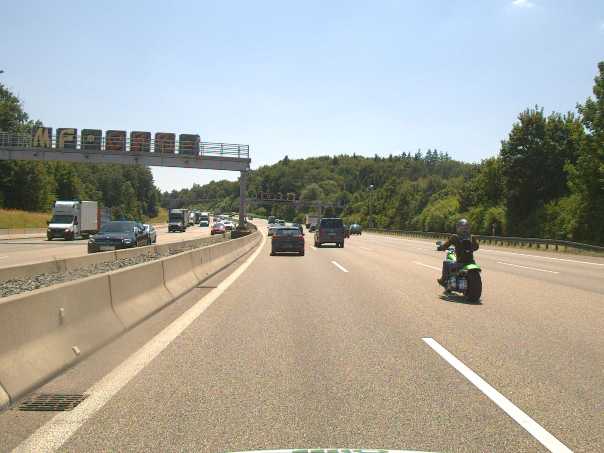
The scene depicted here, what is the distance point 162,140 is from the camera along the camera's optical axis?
48109mm

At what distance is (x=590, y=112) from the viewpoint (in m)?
46.8

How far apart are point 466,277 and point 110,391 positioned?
8.29 meters

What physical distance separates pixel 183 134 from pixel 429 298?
38.2 meters

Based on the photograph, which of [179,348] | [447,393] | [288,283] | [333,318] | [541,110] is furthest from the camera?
[541,110]

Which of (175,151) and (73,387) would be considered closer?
(73,387)

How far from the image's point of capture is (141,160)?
47196 millimetres

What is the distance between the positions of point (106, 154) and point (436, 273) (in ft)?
112

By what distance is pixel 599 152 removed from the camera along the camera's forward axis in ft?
156

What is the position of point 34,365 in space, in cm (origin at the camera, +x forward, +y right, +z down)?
(568, -248, 123)

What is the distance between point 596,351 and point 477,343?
1.42 metres

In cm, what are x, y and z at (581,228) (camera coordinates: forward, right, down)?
(4704, 2166, 16)

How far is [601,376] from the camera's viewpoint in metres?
6.30

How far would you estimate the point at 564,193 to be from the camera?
54371 millimetres

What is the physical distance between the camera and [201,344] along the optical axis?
7909 millimetres

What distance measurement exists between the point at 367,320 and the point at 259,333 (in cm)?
208

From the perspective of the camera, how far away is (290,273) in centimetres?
1913

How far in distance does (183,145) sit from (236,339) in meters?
40.6

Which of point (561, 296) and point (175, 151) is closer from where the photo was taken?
point (561, 296)

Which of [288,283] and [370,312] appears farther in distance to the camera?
[288,283]

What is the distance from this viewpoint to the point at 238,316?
33.7 ft

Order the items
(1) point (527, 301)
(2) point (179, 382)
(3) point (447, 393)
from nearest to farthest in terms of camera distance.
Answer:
(3) point (447, 393) < (2) point (179, 382) < (1) point (527, 301)

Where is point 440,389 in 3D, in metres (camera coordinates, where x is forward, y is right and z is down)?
(5.73, 1.30, 1.46)
